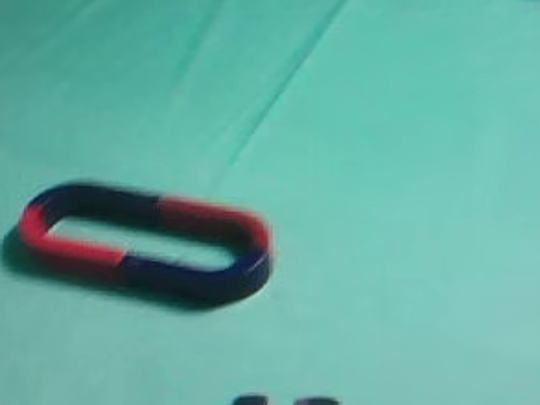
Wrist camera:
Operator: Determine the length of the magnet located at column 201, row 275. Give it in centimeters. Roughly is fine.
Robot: 16
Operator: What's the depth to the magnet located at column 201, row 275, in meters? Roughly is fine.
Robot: 0.51
